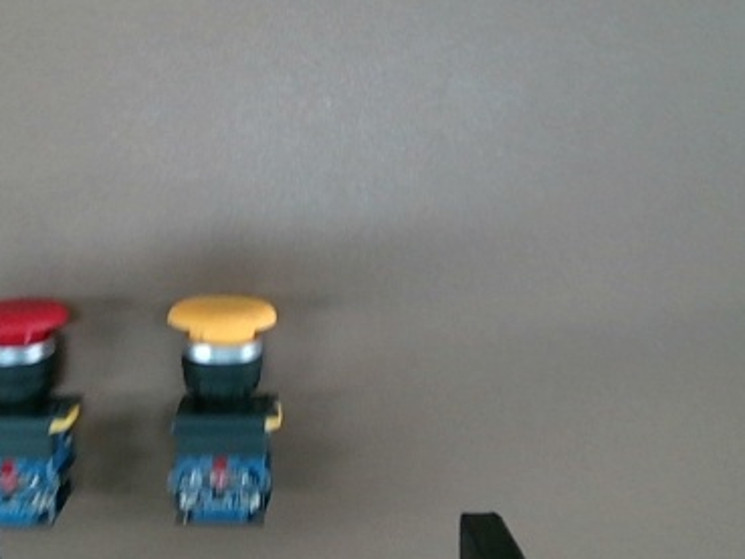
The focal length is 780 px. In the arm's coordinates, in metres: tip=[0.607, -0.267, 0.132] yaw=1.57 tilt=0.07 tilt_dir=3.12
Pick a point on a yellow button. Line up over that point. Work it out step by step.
Yellow button: pixel (221, 406)
Spot straight below the gripper: (248, 394)
Gap right in the image ~ -0.010 m
Gap up in the image ~ -0.004 m
Image right, in the arm's axes = (cos(yaw), sin(yaw)) = (cos(1.57), sin(1.57)) = (0.001, 1.000)
Image up, in the arm's axes = (-sin(yaw), cos(yaw)) = (-1.000, 0.001)
Move = gap right * image right + gap up * image up = -0.010 * (0.001, 1.000) + (-0.004) * (-1.000, 0.001) = (0.004, -0.010) m
New position = tip + move = (0.607, -0.267) + (0.004, -0.010) = (0.611, -0.277) m
Distance to move = sqrt(0.004**2 + (-0.010)**2) = 0.011 m
Lined up before the move (within 0.02 m)? 0.011 < 0.02, so yes
